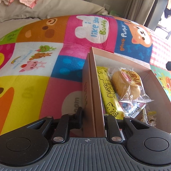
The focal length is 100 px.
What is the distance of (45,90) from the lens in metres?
0.174

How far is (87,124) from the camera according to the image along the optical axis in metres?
0.117

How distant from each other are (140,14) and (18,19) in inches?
44.11

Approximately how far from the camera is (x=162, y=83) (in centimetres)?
36.7

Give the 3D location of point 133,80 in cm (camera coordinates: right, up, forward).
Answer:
(9.2, 1.1, 17.5)

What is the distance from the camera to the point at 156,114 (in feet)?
0.604

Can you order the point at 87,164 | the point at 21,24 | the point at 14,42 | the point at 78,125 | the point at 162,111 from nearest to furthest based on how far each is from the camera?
the point at 87,164
the point at 78,125
the point at 162,111
the point at 14,42
the point at 21,24

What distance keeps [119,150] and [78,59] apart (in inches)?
9.85

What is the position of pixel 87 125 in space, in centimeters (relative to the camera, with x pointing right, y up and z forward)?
(0.3, -4.9, 11.5)

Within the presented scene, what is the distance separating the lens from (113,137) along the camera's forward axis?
0.200 feet

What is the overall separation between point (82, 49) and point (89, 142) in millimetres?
315

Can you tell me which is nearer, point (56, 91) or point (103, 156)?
point (103, 156)

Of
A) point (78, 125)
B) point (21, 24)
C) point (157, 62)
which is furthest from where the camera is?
point (21, 24)

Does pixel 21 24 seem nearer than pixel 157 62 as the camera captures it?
No

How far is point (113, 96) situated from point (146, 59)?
36.0 cm

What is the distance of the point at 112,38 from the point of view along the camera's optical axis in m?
0.345

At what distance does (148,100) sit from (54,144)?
0.668 feet

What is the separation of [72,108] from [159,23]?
320.2 centimetres

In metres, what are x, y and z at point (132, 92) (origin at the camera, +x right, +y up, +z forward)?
(0.087, -0.014, 0.168)

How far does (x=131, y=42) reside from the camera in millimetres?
356

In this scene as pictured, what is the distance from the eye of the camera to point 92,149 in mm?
51

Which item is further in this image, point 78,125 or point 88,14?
point 88,14

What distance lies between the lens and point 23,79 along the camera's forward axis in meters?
0.181
